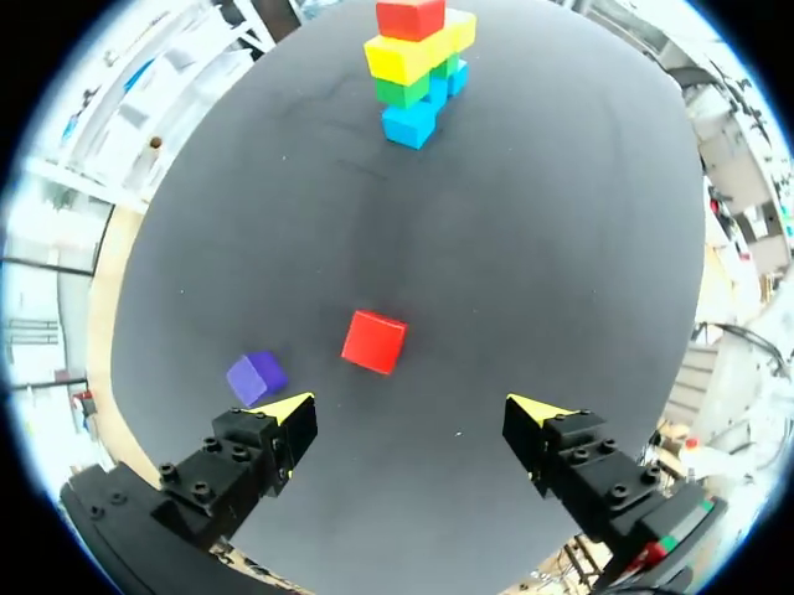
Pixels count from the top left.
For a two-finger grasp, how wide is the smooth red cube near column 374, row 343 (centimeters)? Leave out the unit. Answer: 3.2
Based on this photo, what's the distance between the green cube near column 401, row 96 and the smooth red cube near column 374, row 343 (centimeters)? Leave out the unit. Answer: 16.8
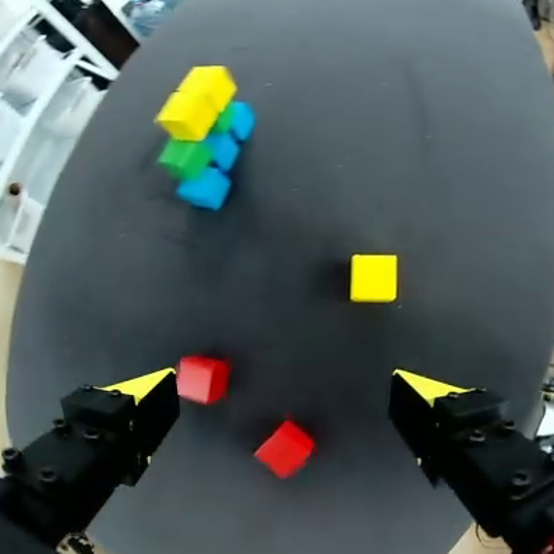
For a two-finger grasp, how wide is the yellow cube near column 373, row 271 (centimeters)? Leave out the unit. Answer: 3.2
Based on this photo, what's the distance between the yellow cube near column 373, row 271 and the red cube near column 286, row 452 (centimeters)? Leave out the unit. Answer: 14.4
